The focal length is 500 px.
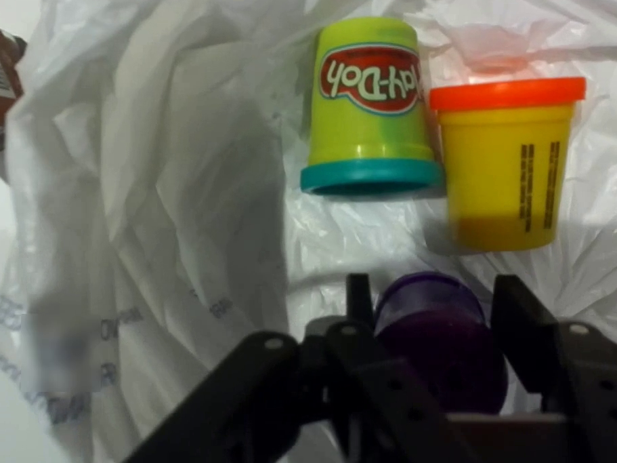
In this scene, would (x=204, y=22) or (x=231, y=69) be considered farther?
(x=231, y=69)

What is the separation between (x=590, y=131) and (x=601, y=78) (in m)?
0.02

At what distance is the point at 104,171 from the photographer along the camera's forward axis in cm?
12.7

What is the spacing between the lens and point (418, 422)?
8.5 centimetres

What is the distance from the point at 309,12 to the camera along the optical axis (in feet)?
0.54

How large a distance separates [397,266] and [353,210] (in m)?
0.03

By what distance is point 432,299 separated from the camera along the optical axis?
0.531 feet

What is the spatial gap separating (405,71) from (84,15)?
0.313 feet

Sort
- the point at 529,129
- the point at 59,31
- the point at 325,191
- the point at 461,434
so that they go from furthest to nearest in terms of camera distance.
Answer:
the point at 325,191, the point at 529,129, the point at 59,31, the point at 461,434

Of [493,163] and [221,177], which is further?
[221,177]

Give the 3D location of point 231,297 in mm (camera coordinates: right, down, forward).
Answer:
(-32, 27, 208)

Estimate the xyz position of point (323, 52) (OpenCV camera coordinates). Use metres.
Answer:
(0.005, -0.061, 0.170)

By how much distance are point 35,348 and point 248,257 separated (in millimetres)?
101

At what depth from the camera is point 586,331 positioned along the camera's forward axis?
121 mm

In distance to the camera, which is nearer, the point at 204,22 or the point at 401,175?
the point at 204,22

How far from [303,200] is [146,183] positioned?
0.07 metres

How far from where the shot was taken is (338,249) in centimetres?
20.3

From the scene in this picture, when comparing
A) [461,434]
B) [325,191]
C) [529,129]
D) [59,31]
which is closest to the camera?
[461,434]

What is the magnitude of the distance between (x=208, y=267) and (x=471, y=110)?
118 millimetres

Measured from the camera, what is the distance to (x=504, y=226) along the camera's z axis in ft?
0.53

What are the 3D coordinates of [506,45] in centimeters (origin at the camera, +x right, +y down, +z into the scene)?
(7.0, -6.6, 17.3)

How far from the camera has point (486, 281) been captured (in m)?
0.20

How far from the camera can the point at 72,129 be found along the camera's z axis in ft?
0.38
